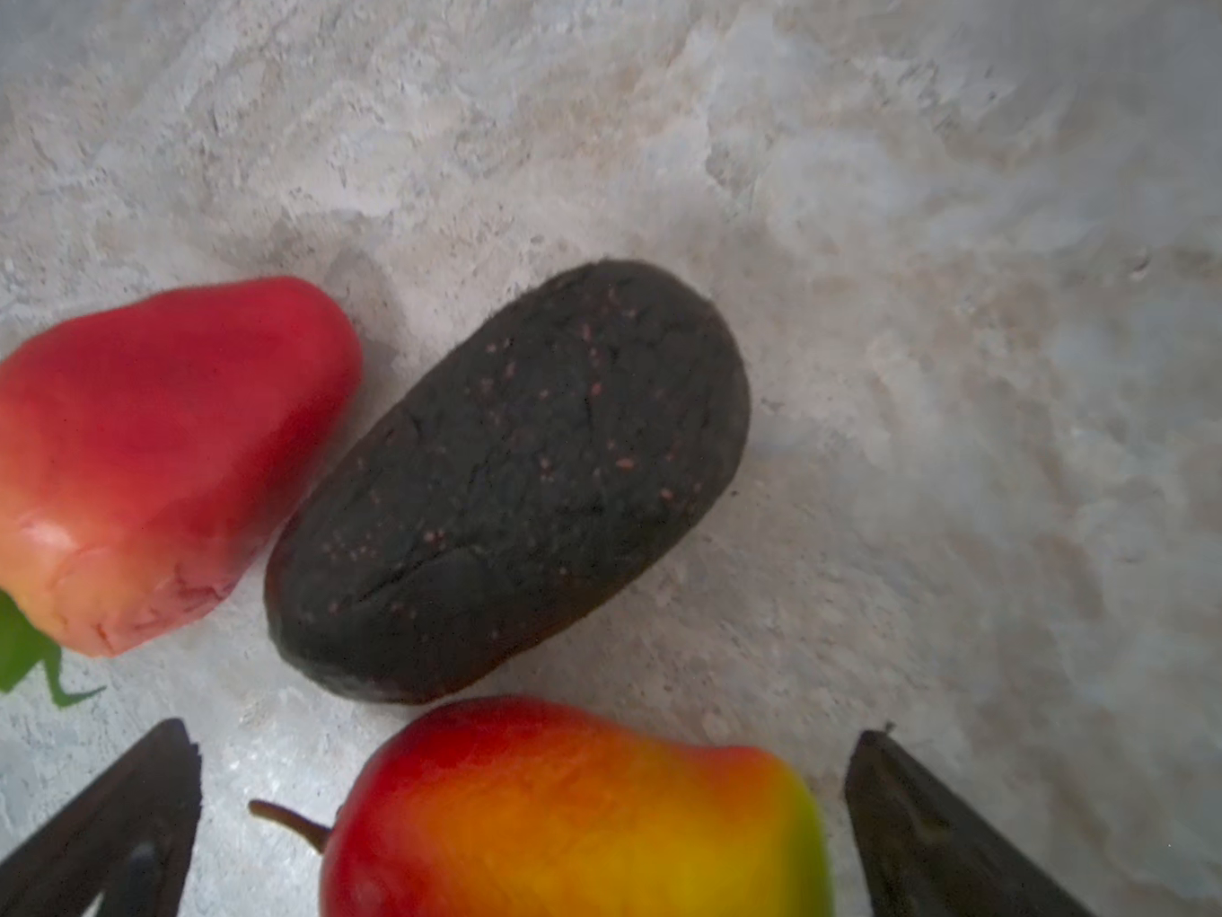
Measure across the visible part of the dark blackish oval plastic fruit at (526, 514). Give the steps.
True span ~ 4.5 cm
Edge pixels: (415, 385), (602, 602)
Apparent span = sqrt((602 - 415)**2 + (602 - 385)**2) = 286 px
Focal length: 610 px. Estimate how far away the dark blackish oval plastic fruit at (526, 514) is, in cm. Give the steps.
Distance = focal length * true span / apparent span = 610 * 4.5 / 286 = 9.6 cm
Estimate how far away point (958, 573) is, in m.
0.120
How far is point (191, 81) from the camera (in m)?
0.159
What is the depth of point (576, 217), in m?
0.140
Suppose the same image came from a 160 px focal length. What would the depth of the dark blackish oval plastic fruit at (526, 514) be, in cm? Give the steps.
Distance = focal length * true span / apparent span = 160 * 4.5 / 286 = 2.5 cm
